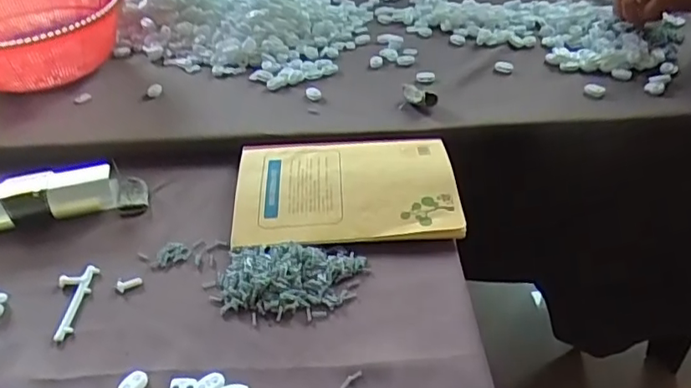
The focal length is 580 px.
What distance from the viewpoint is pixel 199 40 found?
2.627 ft

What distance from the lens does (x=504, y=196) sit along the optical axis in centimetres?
70.5

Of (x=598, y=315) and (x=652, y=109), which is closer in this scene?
(x=652, y=109)

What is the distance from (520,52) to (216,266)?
19.74 inches

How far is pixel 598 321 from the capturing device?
0.92 meters

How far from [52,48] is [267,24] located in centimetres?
27.4

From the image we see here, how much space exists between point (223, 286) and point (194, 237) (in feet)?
0.24

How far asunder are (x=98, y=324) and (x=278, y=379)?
0.16 metres

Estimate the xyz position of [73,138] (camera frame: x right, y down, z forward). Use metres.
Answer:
(-0.321, -0.065, 0.682)

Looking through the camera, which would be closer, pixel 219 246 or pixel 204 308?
pixel 204 308

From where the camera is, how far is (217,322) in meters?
0.46

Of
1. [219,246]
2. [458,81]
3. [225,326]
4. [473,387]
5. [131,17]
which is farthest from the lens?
[131,17]

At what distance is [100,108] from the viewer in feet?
2.32

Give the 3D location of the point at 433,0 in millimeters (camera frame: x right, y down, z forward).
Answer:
(136, -298, 891)

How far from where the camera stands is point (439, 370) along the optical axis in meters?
0.42

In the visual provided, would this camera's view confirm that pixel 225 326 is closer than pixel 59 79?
Yes

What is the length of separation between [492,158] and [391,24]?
316 millimetres

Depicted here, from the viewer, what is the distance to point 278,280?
47.8cm

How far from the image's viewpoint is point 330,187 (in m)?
0.55

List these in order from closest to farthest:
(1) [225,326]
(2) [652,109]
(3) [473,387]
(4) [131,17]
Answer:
(3) [473,387] → (1) [225,326] → (2) [652,109] → (4) [131,17]

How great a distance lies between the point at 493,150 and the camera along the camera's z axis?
2.130 ft

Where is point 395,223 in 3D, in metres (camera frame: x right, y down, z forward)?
(0.045, 0.027, 0.524)

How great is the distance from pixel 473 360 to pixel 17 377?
0.34 m
